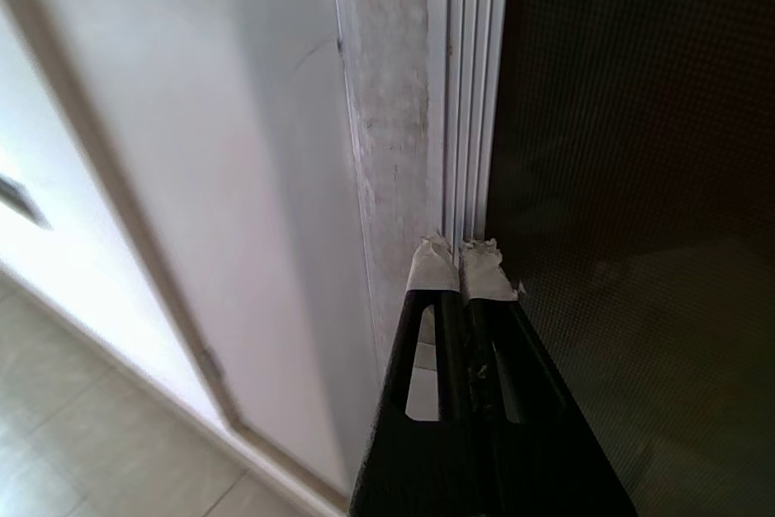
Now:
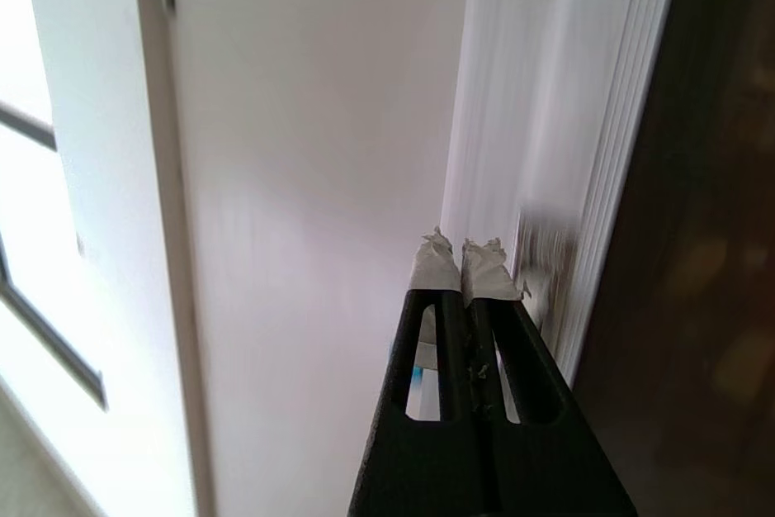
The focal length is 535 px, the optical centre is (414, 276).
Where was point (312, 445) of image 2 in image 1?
[242, 217]
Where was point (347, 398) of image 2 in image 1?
[259, 141]
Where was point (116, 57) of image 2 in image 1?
out of view
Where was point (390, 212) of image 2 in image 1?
out of view
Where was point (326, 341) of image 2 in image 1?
[207, 62]
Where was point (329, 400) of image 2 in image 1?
[241, 152]
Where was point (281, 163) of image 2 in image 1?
out of view
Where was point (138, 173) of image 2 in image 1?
out of view
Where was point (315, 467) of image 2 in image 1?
[254, 242]
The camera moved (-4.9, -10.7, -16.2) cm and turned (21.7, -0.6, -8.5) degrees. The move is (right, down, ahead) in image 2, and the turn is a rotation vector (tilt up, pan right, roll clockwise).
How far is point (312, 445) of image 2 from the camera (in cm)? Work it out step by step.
Match in image 1: (242, 217)
Lens distortion: small
With the camera's turn undone = (242, 217) rotated by (-21.7, 0.6, 8.5) degrees = (240, 397)
Parallax in x = 240 − 312 = -72 px
Pixels from centre = 240 − 414 = -174 px
Depth = (focal length × move right − pixels from centre × move ahead) / parallax = (535 × (-4.9) − (-174) × (-16.2)) / (-72) = (-2621.5 − 2818.8) / (-72) = -5440.3 / (-72) = 75.6 cm
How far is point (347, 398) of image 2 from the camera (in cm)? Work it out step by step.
Match in image 1: (259, 141)
Lens distortion: small
With the camera's turn undone = (259, 141) rotated by (-21.7, 0.6, 8.5) degrees = (276, 326)
Parallax in y = 326 − 398 = -72 px
Pixels from centre = 326 − 276 = 50 px
Depth = (focal length × move down − pixels from centre × move ahead) / parallax = (535 × (-10.7) − 50 × (-16.2)) / (-72) = (-5724.5 − (-810)) / (-72) = -4914.5 / (-72) = 68.3 cm
